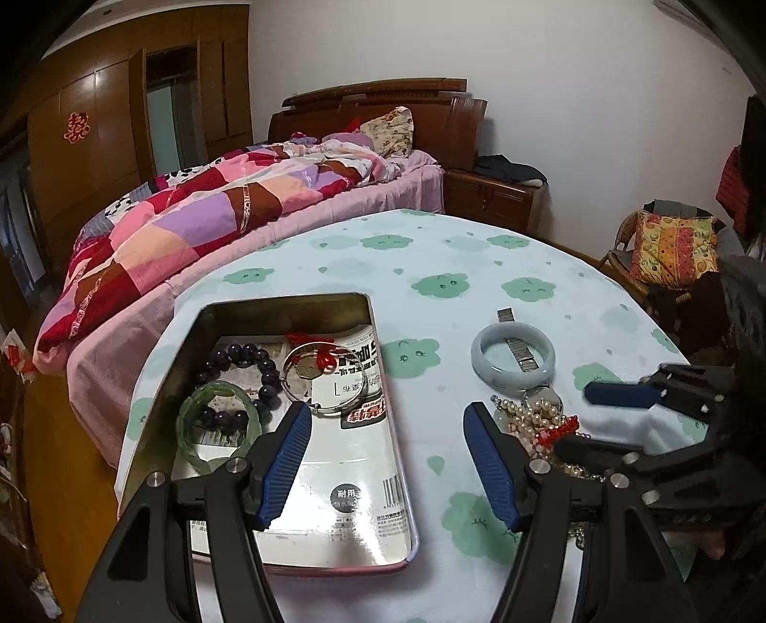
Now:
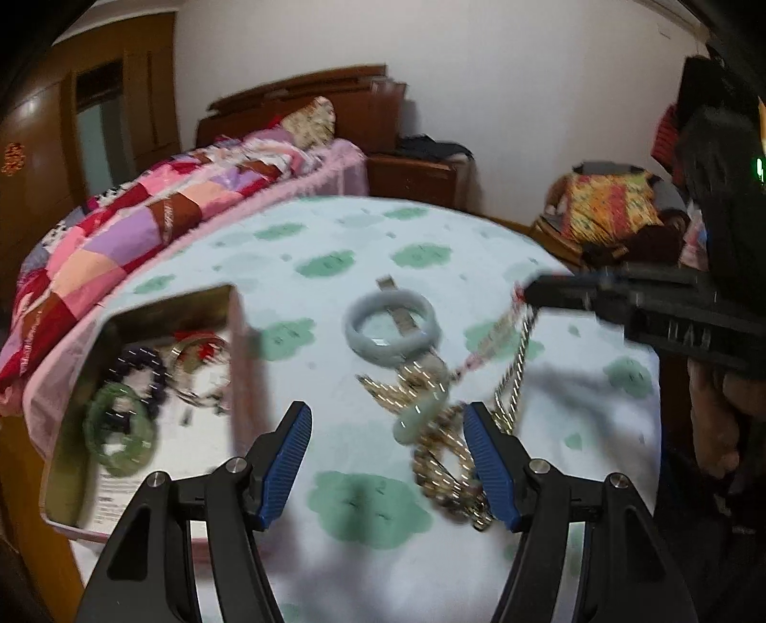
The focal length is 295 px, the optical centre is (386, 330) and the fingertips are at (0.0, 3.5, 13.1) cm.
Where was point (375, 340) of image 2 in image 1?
[499, 370]
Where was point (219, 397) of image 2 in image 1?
[344, 409]
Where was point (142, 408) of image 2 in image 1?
[255, 413]
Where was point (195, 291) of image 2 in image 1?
[321, 295]
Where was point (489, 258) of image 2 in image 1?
[587, 299]
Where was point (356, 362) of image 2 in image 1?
[484, 389]
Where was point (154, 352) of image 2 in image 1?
[262, 351]
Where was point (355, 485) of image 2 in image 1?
[486, 506]
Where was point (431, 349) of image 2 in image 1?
[549, 385]
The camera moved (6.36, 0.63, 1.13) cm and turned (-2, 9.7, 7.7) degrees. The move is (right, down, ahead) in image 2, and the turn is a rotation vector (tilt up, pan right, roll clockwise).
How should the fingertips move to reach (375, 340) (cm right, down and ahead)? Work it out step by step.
In image 1: (499, 370)
Lens distortion: too large to triangulate
Depth ≈ 20.7 cm
Right of the camera = (x − centre x) × depth ÷ focal length = (375 − 386) × 20.7 ÷ 295 = -0.8 cm
Down from the camera = (y − centre y) × depth ÷ focal length = (340 − 330) × 20.7 ÷ 295 = 0.7 cm
Offset = (right, down, depth) − fingertips = (-0.8, 0.7, 20.7) − (0.0, 3.5, 13.1) = (-0.8, -2.8, 7.6) cm
Between the fingers? no
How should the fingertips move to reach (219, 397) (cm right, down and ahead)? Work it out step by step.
In image 1: (344, 409)
Lens distortion: too large to triangulate
Depth ≈ 17.9 cm
Right of the camera ≈ -11.7 cm
Down from the camera ≈ 4.7 cm
Offset = (right, down, depth) − fingertips = (-11.7, 4.7, 17.9) − (0.0, 3.5, 13.1) = (-11.7, 1.2, 4.8) cm
Between the fingers? no
